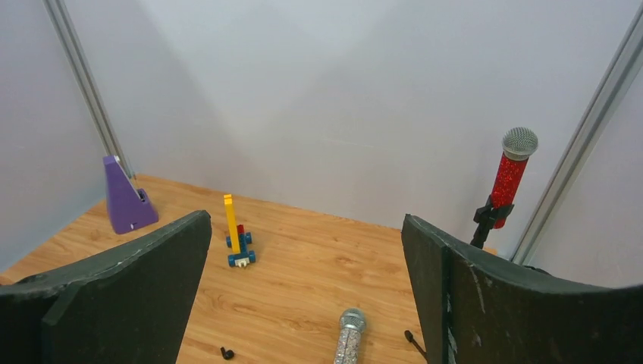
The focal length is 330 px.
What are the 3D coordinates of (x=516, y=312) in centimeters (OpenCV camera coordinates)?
(3.9, 2.6, 6.4)

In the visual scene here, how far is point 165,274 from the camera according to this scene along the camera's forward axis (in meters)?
0.104

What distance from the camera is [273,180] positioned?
91.7cm

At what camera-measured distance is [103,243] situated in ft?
2.693

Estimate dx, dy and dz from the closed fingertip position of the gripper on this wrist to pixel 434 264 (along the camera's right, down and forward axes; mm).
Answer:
(44, 9, -43)

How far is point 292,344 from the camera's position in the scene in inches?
24.21

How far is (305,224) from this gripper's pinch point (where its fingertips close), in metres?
0.745

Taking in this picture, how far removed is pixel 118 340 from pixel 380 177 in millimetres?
756

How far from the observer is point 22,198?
81.1 cm

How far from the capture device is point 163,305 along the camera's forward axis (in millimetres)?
103

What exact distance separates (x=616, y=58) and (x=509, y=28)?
0.177 meters

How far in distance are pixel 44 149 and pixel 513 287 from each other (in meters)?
1.085

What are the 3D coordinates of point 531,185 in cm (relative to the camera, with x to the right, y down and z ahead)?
(46.5, 1.1, 70.2)

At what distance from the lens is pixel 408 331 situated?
0.632 m

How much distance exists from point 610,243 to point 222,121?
32.75 inches

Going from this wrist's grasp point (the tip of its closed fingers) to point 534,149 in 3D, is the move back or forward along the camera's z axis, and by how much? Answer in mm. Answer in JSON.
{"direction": "forward", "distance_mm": 359}

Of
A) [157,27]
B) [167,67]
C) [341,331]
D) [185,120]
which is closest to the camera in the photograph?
[341,331]

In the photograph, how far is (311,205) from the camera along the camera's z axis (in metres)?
0.924

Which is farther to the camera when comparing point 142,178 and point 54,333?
point 142,178

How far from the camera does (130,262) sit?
0.085 meters

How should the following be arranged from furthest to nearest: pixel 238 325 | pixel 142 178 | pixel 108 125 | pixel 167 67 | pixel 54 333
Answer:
pixel 142 178, pixel 108 125, pixel 167 67, pixel 238 325, pixel 54 333

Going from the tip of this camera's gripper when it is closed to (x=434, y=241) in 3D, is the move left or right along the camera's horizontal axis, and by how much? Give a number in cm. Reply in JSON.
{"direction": "right", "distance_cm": 4.4}

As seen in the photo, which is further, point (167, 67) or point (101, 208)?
point (101, 208)

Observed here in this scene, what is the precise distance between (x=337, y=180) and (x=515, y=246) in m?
0.469

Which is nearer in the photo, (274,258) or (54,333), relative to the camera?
(54,333)

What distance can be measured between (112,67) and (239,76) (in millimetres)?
388

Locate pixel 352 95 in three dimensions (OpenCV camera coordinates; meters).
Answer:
(0.076, -0.185, 0.714)
